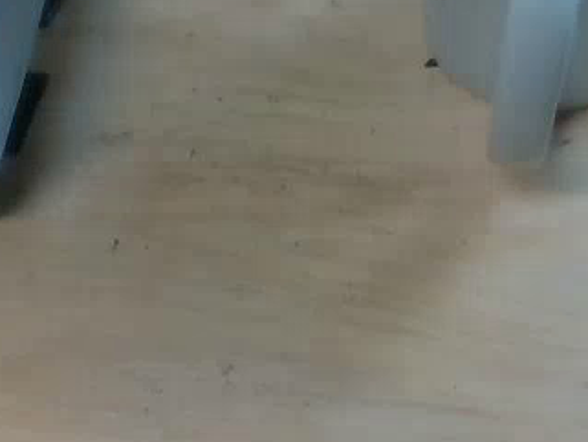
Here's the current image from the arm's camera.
Farther one, the spot at pixel column 559, row 57 or the spot at pixel column 167, row 259?
Answer:
spot at pixel column 167, row 259
How far away from the viewer does the spot at pixel column 407, row 283 sit, in meters? Leave out the unit.
Answer:
0.324
I need the actual distance from the spot at pixel column 167, row 259 to the spot at pixel column 213, row 241, not the on-screen one. Use meters. Leave out the unit.
Answer:
0.015
